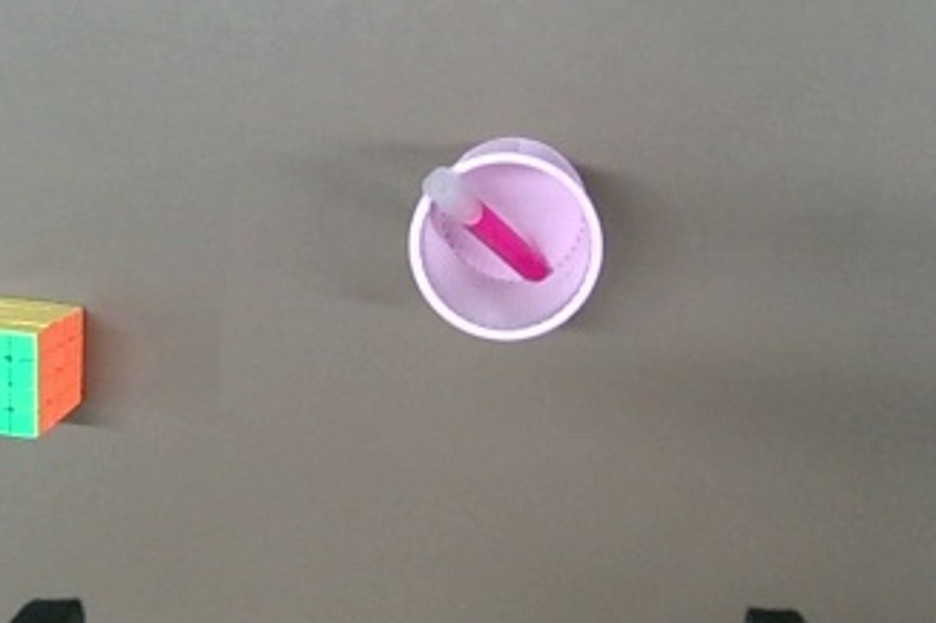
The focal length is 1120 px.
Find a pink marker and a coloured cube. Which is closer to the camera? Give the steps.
Pink marker: at (449, 188), depth ≈ 50.7 cm
Coloured cube: at (1, 351), depth ≈ 58.8 cm
Comparison: 50.7 < 58.8
Answer: pink marker
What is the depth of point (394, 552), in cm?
66.0
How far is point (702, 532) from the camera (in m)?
0.644
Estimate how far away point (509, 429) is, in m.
0.639
